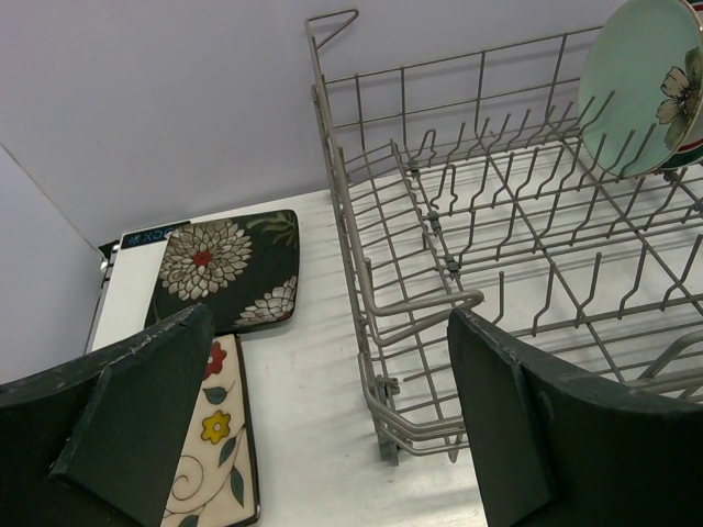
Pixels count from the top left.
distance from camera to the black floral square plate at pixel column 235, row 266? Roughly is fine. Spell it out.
Twenty-three inches
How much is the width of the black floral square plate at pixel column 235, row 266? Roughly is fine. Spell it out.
Eight inches
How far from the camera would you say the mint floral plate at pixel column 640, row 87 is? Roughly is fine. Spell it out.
Twenty inches
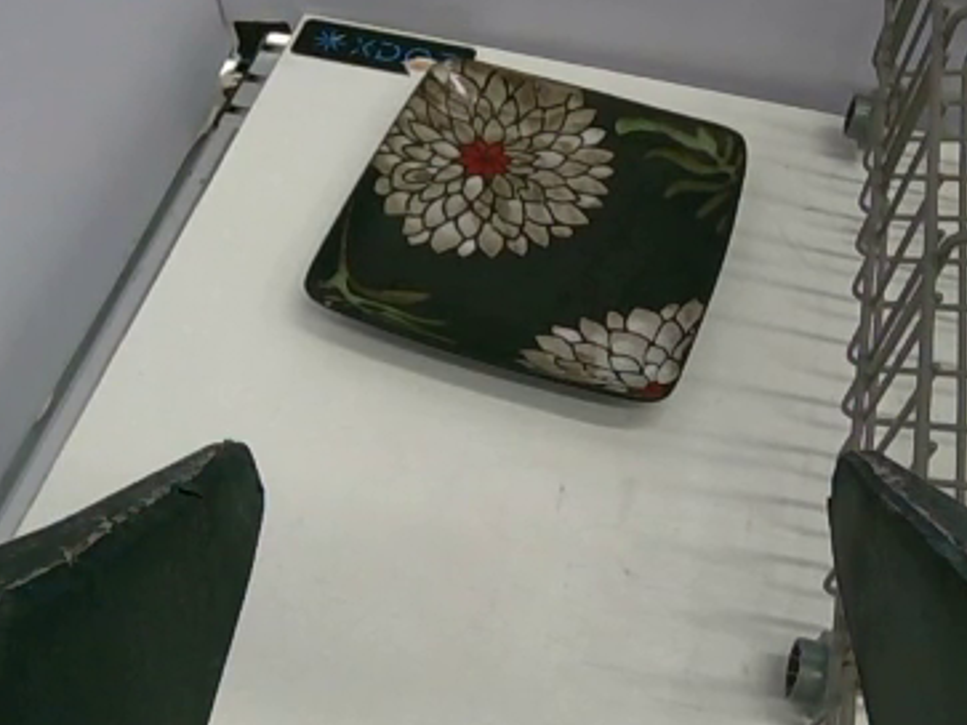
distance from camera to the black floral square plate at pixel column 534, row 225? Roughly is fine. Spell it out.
Twenty-two inches
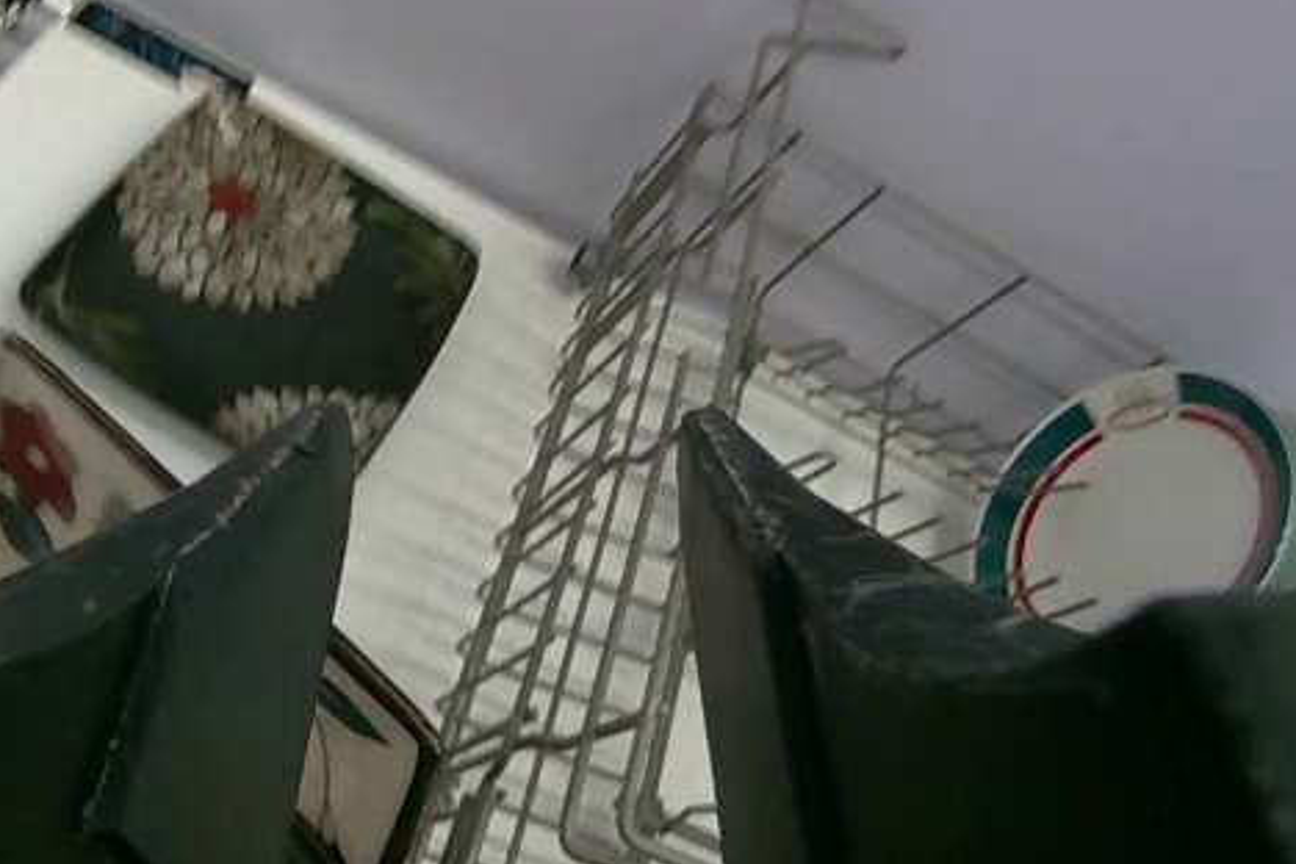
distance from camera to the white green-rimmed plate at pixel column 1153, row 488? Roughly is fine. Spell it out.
Twenty-four inches
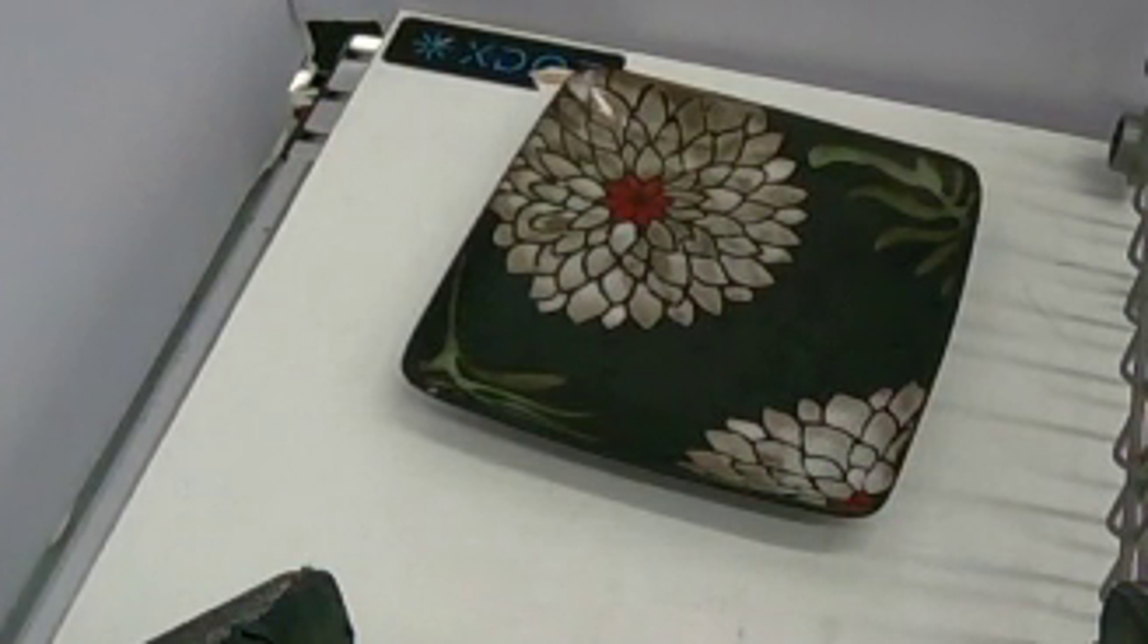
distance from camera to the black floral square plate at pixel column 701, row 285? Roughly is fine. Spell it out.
Twenty-two inches
